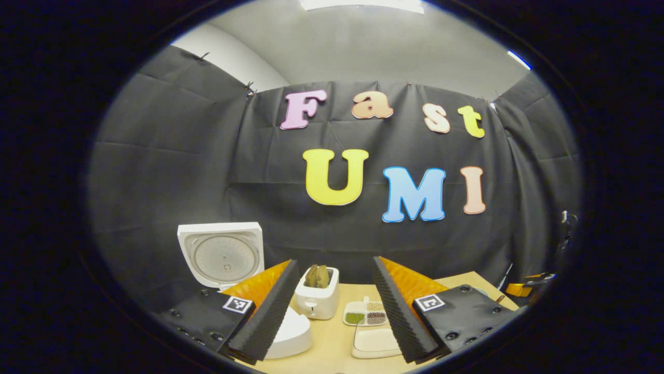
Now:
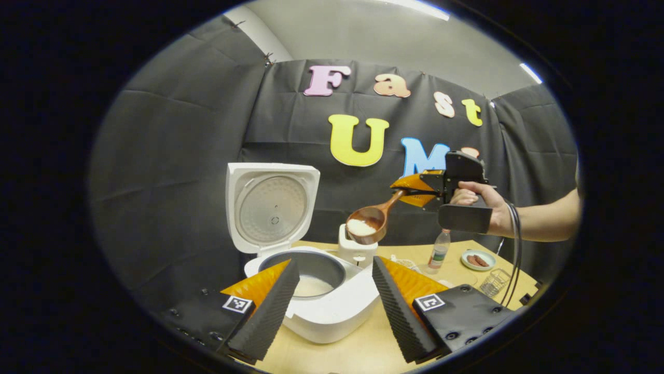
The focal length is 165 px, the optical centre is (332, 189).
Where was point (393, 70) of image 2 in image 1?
[374, 86]
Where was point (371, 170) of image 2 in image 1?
[352, 207]
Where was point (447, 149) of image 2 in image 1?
[442, 174]
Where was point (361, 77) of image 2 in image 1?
[338, 100]
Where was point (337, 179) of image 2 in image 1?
[317, 219]
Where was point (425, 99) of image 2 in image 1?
[411, 116]
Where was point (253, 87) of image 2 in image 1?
[234, 125]
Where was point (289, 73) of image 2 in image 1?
[267, 105]
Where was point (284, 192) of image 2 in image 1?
[228, 247]
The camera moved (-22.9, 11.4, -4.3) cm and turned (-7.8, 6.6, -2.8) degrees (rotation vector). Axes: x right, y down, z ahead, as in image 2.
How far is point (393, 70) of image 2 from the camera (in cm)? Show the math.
In image 1: (374, 86)
Lens distortion: too large to triangulate
Depth by eye ≈ 84.8 cm
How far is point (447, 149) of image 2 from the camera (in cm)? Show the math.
In image 1: (442, 174)
Lens distortion: too large to triangulate
Depth by eye ≈ 87.9 cm
